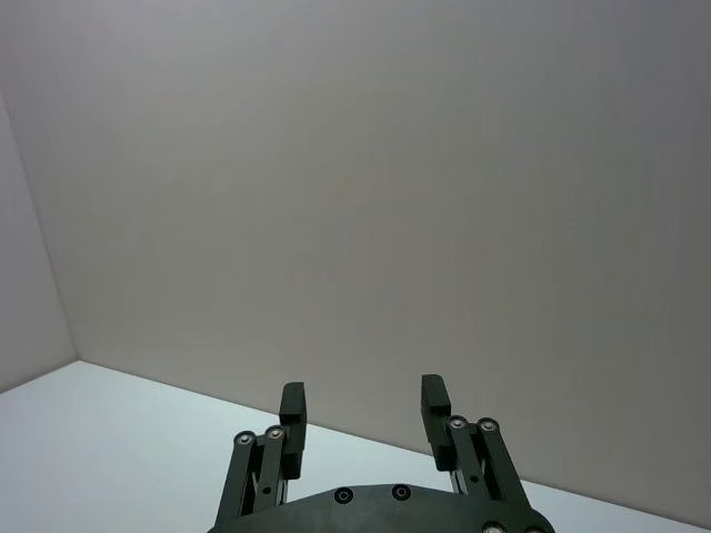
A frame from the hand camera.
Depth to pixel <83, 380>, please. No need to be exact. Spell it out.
seventy-four centimetres
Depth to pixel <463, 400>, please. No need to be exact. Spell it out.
forty-six centimetres
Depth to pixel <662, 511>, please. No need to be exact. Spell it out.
thirty-nine centimetres
